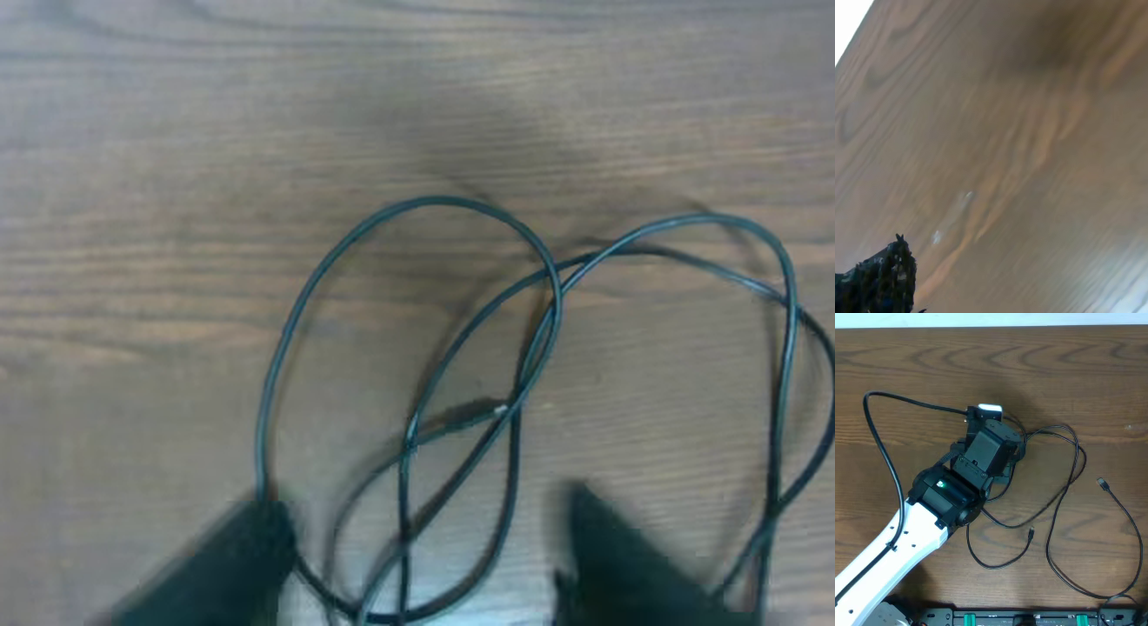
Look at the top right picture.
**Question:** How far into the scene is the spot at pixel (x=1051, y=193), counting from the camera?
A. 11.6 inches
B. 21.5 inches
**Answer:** A. 11.6 inches

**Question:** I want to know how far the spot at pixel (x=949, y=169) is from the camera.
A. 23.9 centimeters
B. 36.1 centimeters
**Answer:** B. 36.1 centimeters

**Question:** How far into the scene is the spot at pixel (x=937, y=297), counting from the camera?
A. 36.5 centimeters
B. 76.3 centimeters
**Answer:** A. 36.5 centimeters

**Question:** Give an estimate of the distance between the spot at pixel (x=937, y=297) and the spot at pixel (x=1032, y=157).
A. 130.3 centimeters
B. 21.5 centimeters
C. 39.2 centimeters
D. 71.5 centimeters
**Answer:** B. 21.5 centimeters

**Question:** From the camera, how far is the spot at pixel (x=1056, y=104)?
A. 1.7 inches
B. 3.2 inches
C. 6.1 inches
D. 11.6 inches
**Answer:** D. 11.6 inches

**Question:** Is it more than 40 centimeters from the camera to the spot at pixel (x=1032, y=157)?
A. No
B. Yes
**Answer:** A. No

